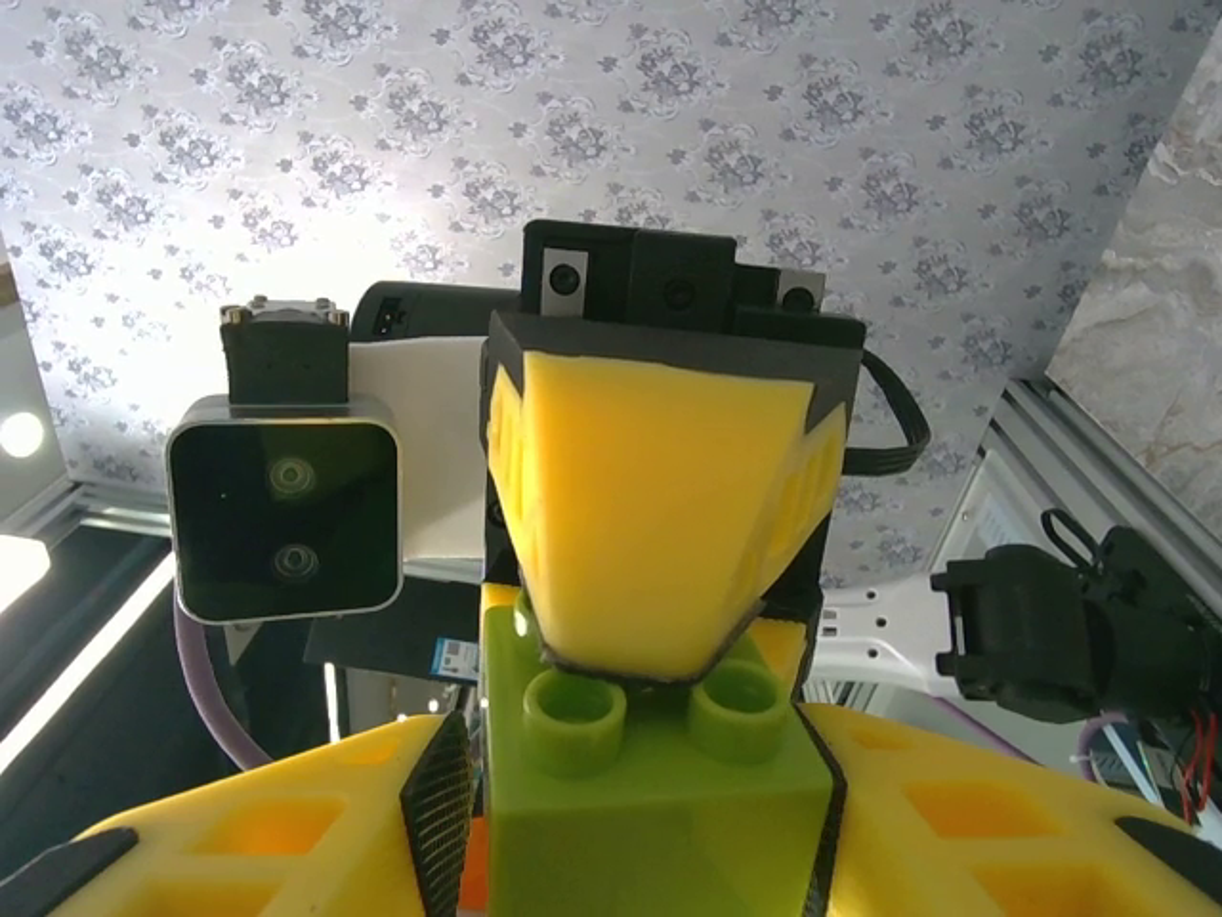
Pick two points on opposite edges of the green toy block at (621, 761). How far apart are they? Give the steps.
Real span ≈ 3.2 cm
Edge pixels: (487, 761), (823, 761)
Apparent span = 823 − 487 = 336 px
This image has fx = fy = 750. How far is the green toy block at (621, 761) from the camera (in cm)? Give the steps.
Distance from the camera = focal length × real span ÷ apparent span = 750 × 3.2 ÷ 336 = 7.1 cm
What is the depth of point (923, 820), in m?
0.064
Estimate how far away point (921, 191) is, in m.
0.605
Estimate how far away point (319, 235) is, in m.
0.652
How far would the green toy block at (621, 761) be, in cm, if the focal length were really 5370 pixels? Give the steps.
Distance from the camera = focal length × real span ÷ apparent span = 5370 × 3.2 ÷ 336 = 51.1 cm
